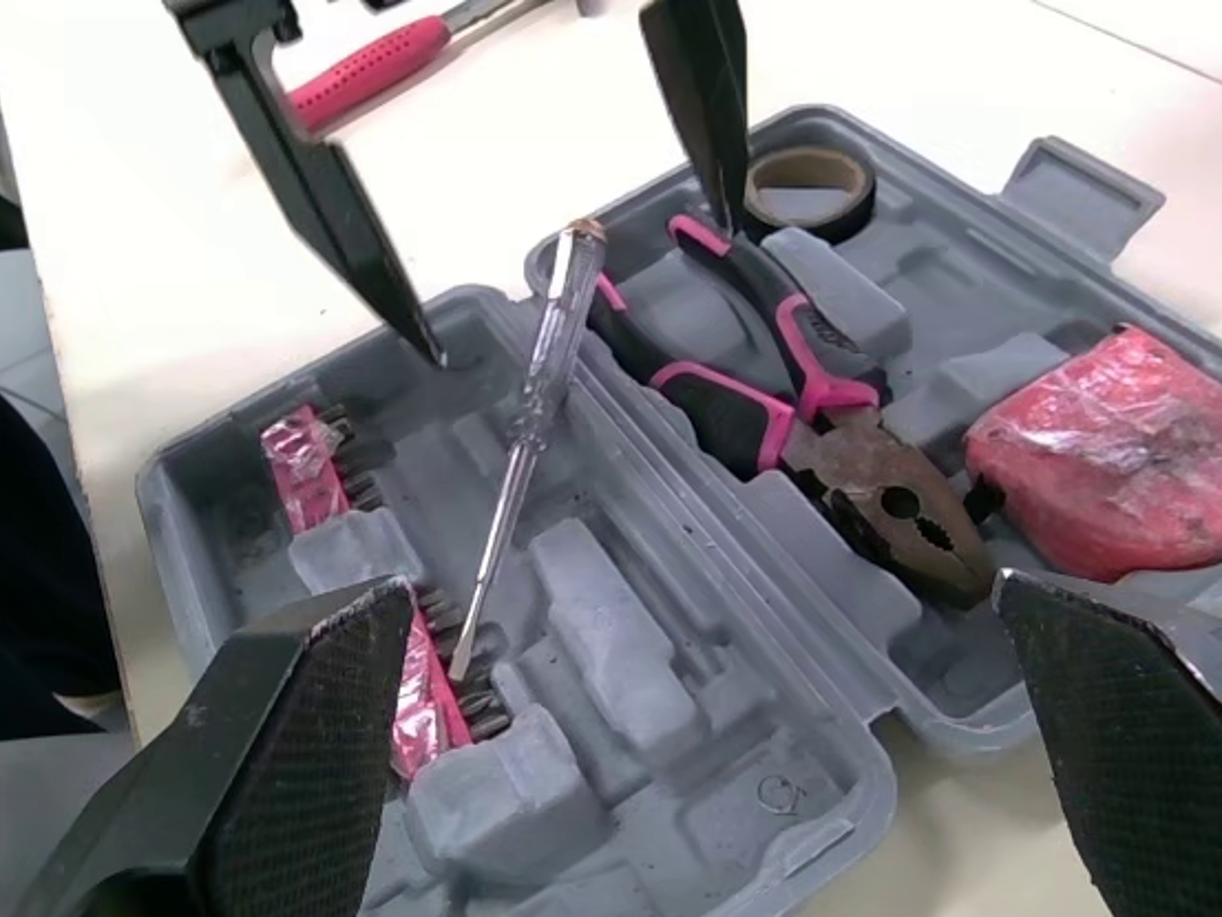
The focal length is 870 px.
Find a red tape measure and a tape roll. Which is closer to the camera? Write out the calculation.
Red tape measure: pixel (1130, 451), depth ≈ 18.6 cm
Tape roll: pixel (814, 191), depth ≈ 27.1 cm
Comparison: 18.6 < 27.1
Closer: red tape measure
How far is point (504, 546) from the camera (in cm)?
21.5
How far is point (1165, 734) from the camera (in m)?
0.07
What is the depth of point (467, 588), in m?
0.21
